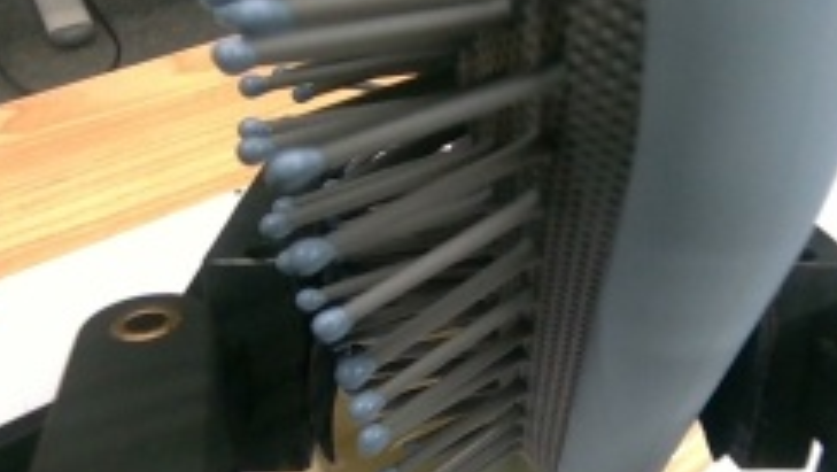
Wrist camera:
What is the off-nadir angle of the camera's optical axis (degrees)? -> About 33°
